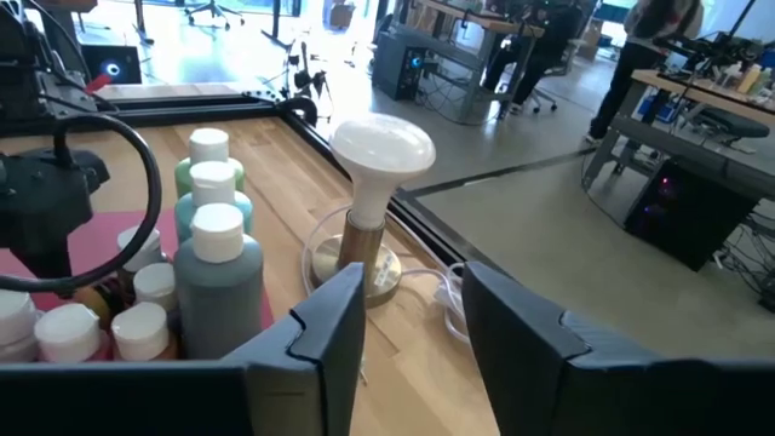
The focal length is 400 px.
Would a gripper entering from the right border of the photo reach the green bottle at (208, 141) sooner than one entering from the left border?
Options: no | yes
no
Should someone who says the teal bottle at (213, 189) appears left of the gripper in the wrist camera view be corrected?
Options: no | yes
no
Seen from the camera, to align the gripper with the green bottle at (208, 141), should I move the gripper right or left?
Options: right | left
left
